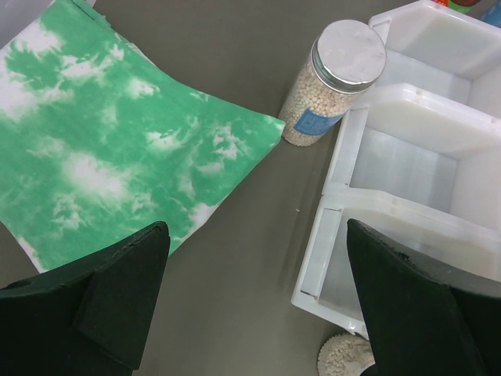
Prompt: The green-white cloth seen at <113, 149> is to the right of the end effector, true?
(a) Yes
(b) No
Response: (b)

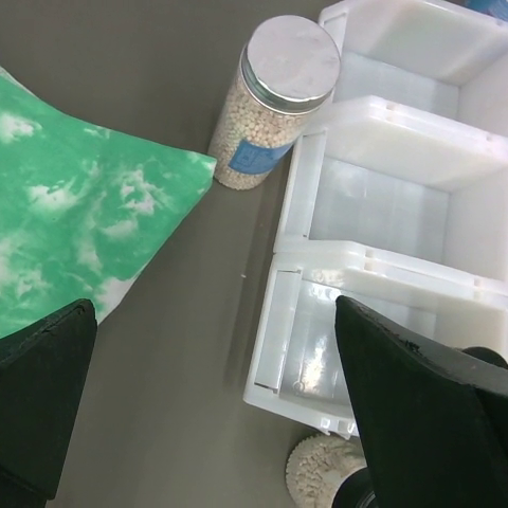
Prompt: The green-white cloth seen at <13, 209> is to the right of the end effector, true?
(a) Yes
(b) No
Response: (b)

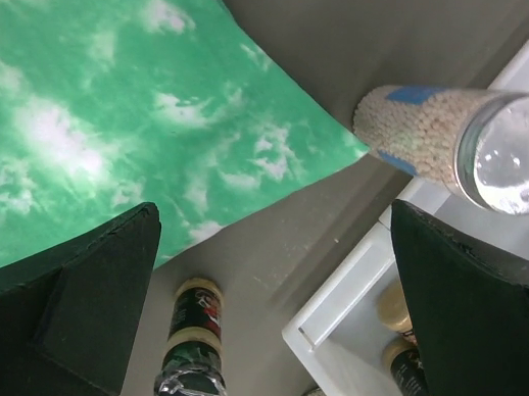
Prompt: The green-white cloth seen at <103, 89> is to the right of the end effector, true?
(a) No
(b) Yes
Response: (a)

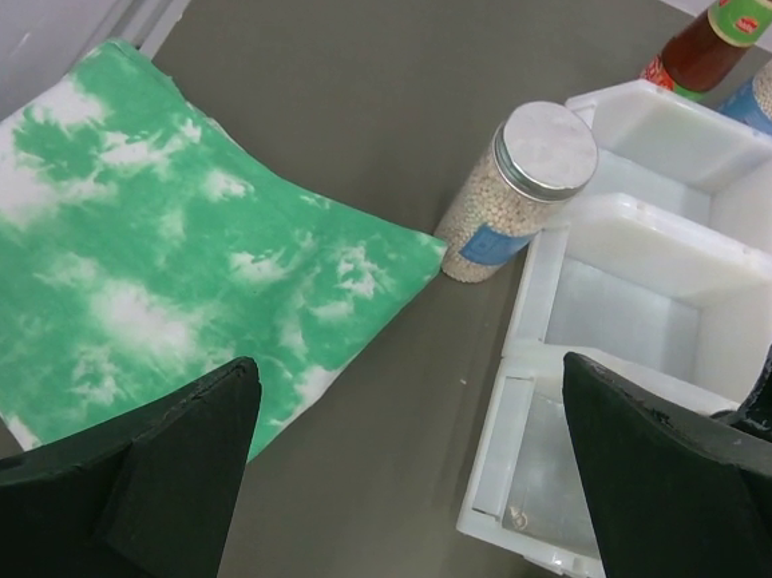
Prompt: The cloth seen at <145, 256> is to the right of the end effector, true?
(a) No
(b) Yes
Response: (a)

